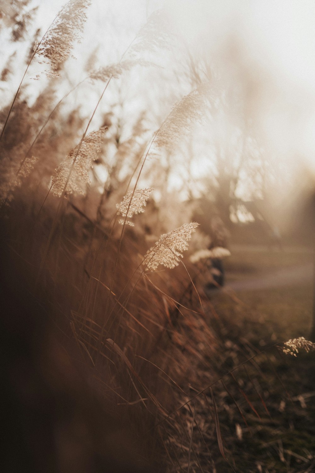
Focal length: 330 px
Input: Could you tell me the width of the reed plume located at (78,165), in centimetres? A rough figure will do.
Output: 10
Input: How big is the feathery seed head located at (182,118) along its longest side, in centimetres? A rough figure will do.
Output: 24
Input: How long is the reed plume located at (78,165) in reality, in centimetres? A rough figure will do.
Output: 25
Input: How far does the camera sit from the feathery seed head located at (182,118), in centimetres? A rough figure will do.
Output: 99
